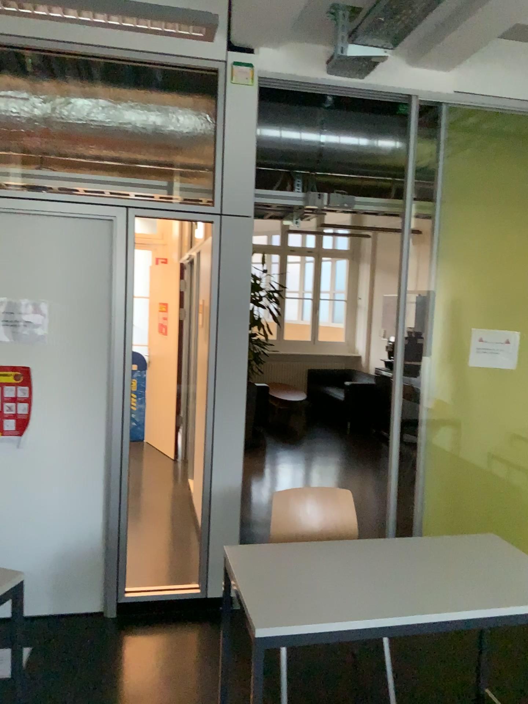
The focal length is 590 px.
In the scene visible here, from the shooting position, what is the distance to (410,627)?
1.82 metres

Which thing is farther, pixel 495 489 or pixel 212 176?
pixel 495 489

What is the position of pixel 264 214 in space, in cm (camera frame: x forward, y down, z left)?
(438, -97, -1)

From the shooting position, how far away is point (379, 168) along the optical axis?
366 cm

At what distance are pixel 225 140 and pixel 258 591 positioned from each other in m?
2.18

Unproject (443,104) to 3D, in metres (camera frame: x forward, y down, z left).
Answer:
(3.31, -1.36, -1.02)

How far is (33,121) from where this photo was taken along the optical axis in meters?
3.15

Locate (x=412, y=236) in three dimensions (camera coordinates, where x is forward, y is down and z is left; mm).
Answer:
(3350, -617, -856)

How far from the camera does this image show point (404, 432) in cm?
341

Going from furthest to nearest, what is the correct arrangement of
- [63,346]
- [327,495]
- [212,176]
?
1. [212,176]
2. [63,346]
3. [327,495]

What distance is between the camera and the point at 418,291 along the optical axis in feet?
11.1

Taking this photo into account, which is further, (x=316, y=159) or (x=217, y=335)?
(x=316, y=159)

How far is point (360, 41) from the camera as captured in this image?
9.02ft

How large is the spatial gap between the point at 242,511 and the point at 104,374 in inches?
61.2

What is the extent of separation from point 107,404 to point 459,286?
212cm

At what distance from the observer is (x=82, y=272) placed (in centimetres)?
300

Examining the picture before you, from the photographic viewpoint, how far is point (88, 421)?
305 cm

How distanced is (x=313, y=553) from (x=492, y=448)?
1.82 meters

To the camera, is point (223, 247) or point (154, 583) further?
point (154, 583)

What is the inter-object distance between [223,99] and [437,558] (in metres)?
2.38

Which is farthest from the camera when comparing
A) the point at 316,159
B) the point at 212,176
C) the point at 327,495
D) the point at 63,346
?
the point at 316,159

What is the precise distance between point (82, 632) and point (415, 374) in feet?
7.47

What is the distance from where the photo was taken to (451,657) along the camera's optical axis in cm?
281
